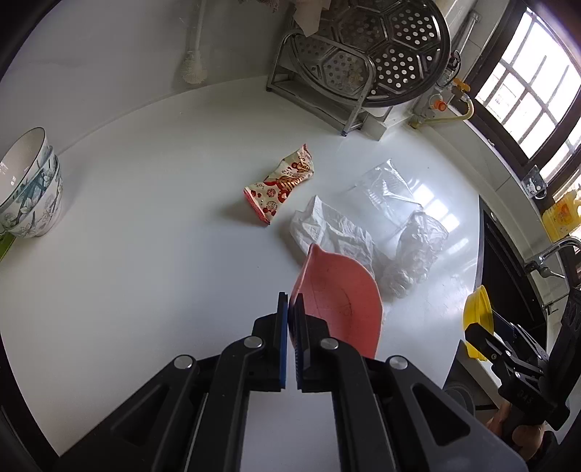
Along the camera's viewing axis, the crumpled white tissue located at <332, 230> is 9.5 inches out.
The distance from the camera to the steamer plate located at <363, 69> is 11.1 inches.
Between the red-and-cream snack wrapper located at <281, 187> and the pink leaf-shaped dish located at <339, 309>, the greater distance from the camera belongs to the red-and-cream snack wrapper.
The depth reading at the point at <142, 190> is 8.7 inches.
